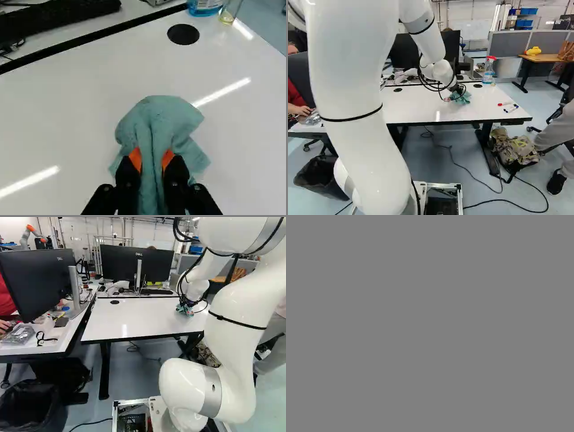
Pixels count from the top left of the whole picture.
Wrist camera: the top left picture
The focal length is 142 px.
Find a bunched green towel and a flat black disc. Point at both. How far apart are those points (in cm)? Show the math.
Bunched green towel: at (162, 122), depth ≈ 14.7 cm
Flat black disc: at (184, 34), depth ≈ 39.8 cm
Difference across the image ≈ 27.1 cm
Depth difference = 39.8 - 14.7 = 25.1 cm
Total distance = √(difference across the image² + depth difference²) = √(27.1² + 25.1²) = 36.9 cm
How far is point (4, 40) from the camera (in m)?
0.361
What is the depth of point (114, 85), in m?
0.327
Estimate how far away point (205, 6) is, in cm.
40.0
